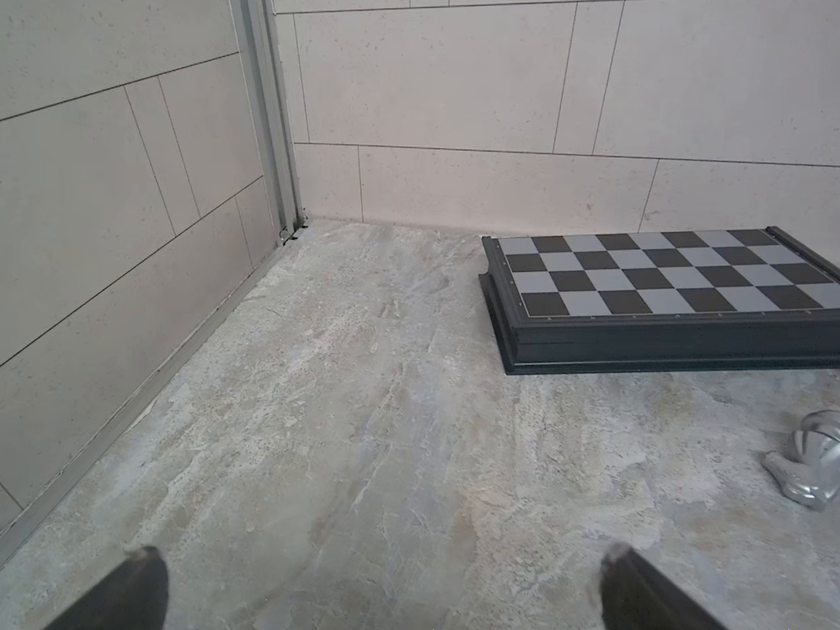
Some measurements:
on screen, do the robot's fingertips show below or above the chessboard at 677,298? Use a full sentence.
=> In the 2D image, the robot's fingertips are below the chessboard at 677,298.
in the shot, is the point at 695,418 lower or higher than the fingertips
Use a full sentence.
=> The point at 695,418 is higher in the shot.
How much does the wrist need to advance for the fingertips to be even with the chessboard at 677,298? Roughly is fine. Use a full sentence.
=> The chessboard at 677,298 lies ahead of the gripper tips, along the gripper axis, by 22 cm.
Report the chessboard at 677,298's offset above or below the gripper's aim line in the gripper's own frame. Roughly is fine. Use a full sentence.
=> The TCP, moving up or down in the end effector's frame to center on the chessboard at 677,298, needs to go 4 cm down.
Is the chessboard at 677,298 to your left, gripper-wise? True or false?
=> False
